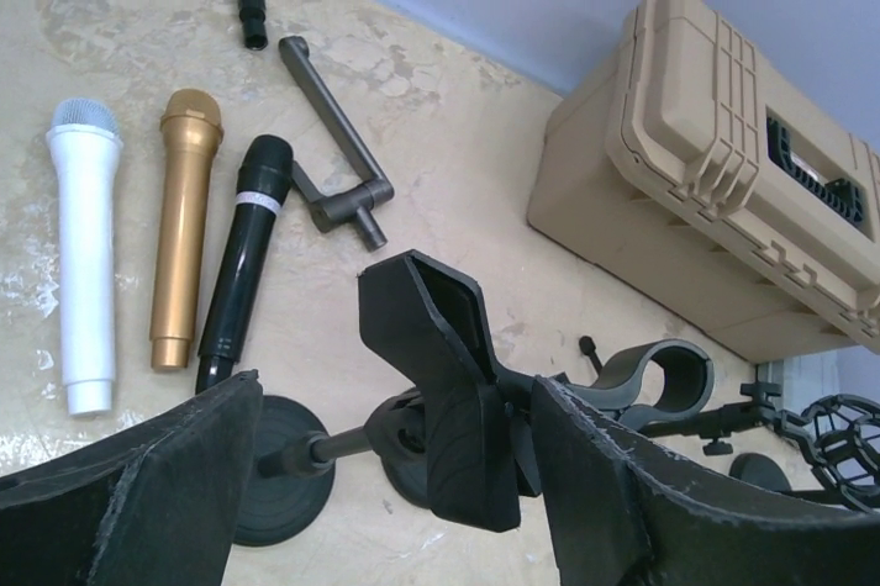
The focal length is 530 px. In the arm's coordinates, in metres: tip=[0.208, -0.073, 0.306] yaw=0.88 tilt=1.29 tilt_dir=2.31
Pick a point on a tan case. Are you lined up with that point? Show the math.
Tan case: pixel (664, 196)
Where the gripper would land, going straight down: (234, 476)
Error right in the picture ≈ 0.320 m
Error up in the picture ≈ 0.242 m
Picture right, in the arm's axes = (cos(yaw), sin(yaw)) = (cos(0.88), sin(0.88)) = (0.637, 0.771)
Picture up, in the arm's axes = (-sin(yaw), cos(yaw)) = (-0.771, 0.637)
Move = error right * picture right + error up * picture up = 0.320 * (0.637, 0.771) + 0.242 * (-0.771, 0.637) = (0.017, 0.401) m
New position = tip + move = (0.208, -0.073) + (0.017, 0.401) = (0.225, 0.328) m
Distance to move = sqrt(0.017^2 + 0.401^2) = 0.401 m
Lined up (within 0.02 m)? 0.401 >= 0.02, so no
